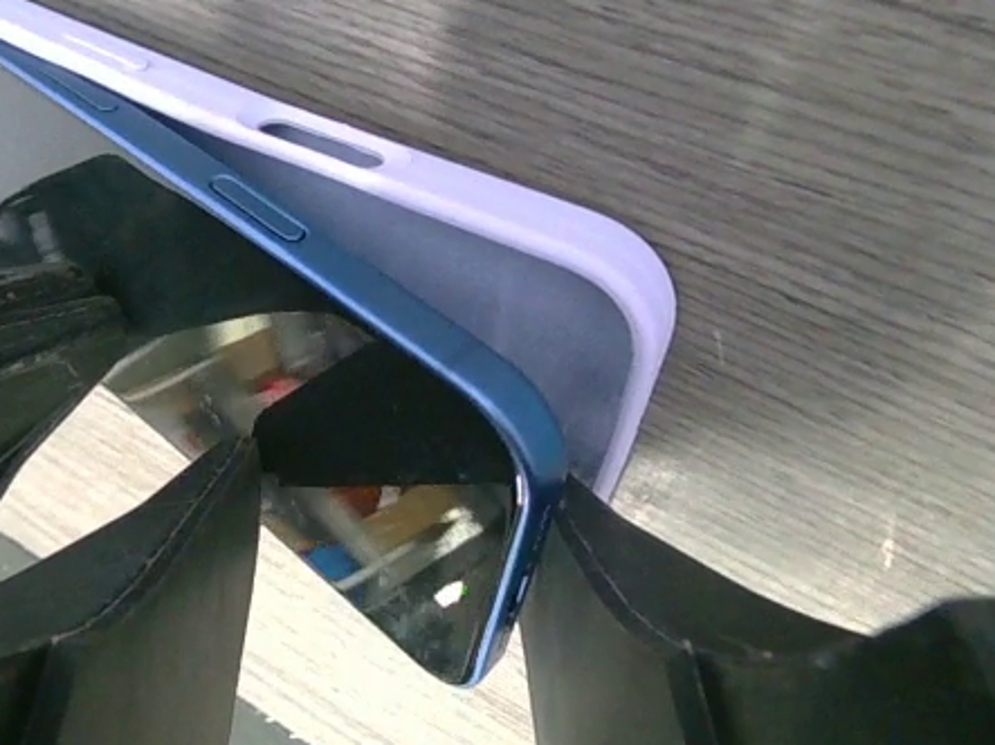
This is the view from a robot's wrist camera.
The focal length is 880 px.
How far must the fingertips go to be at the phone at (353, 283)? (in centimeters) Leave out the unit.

4.2

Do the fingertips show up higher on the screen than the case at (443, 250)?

no

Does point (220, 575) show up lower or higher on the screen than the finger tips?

lower

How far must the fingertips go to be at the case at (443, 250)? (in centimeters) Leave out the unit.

4.5

